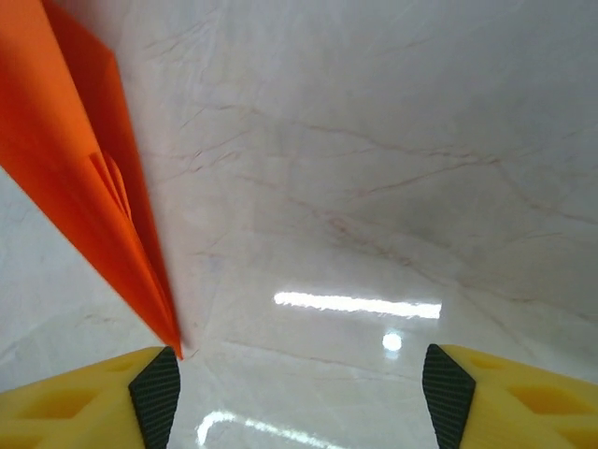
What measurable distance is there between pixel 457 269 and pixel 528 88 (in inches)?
1.99

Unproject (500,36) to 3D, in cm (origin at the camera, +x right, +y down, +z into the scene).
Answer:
(5.1, -4.7, 9.0)

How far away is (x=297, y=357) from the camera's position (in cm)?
14.1

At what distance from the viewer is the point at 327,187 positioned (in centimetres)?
12.0

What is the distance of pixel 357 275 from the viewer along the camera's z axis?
0.122 metres

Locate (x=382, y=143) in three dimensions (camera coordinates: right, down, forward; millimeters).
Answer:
(26, -24, 109)

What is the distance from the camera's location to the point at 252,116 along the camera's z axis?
128 mm

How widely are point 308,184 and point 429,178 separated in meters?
0.039

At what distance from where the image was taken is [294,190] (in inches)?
4.96

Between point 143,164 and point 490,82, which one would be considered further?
point 143,164

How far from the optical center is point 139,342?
0.187m

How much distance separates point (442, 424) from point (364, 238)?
0.055 metres

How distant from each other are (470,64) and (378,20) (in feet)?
0.093

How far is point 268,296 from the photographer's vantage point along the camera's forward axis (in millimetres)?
141

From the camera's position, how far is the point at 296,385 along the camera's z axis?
14.4 centimetres

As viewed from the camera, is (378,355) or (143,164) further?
(143,164)

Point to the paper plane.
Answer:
(85, 186)

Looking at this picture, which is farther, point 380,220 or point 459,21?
point 380,220
